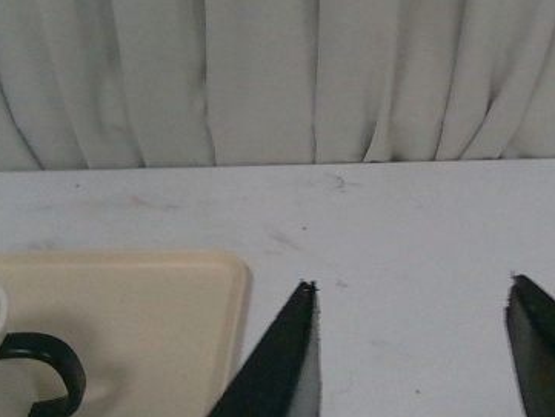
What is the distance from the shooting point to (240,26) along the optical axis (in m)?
0.510

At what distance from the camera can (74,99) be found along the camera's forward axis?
22.32 inches

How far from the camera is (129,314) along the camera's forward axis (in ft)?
1.551

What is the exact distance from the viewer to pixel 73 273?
0.518 m

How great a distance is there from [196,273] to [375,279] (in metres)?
0.144

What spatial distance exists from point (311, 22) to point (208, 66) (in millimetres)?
99

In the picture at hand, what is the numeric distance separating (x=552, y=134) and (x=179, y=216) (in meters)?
0.374

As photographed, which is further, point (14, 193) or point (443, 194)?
point (14, 193)

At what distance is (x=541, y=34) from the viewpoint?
19.51 inches

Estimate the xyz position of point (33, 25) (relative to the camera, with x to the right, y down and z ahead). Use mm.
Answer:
(-207, -156, 528)

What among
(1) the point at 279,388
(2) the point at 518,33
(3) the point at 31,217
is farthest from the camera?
(3) the point at 31,217

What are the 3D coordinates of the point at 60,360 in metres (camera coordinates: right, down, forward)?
(-0.114, 0.080, 0.345)

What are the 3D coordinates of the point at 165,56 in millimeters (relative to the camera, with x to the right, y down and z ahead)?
(-97, -132, 533)

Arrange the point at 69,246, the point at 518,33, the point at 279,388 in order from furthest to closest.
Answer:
the point at 69,246 → the point at 518,33 → the point at 279,388

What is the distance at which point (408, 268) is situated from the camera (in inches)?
19.51

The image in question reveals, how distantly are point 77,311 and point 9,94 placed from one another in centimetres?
22.8

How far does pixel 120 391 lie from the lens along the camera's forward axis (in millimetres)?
416

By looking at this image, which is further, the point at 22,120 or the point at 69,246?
the point at 22,120

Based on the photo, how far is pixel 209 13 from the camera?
49.7 centimetres

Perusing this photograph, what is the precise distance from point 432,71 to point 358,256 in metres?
0.182

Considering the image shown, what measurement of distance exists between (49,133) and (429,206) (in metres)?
0.371

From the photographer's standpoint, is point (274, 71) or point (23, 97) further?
point (23, 97)

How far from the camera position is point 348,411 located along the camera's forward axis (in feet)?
1.296
